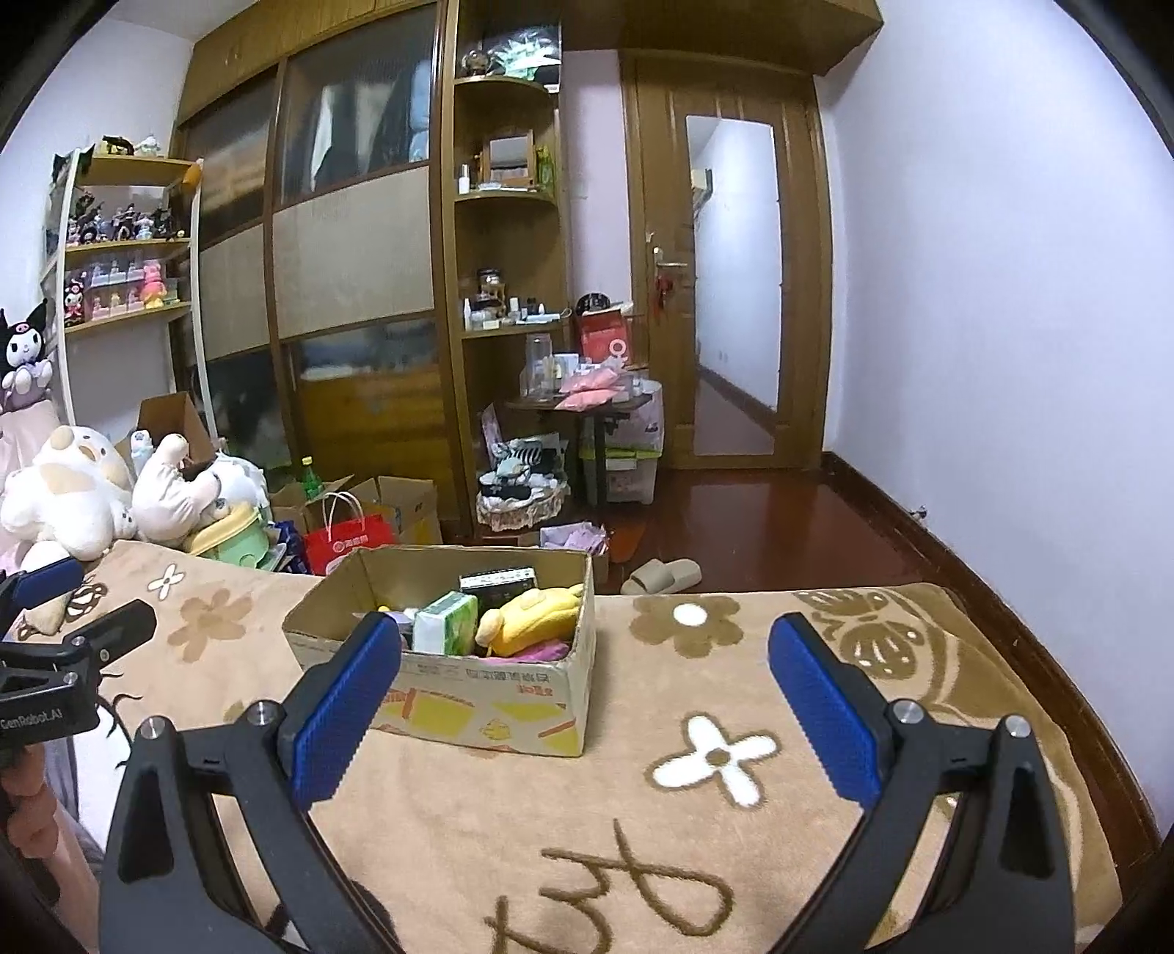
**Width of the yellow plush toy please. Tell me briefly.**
1.6 inches or so.

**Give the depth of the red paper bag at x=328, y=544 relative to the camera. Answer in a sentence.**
That's 38.1 inches.

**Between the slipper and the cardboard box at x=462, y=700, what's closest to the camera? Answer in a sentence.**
The cardboard box is in front.

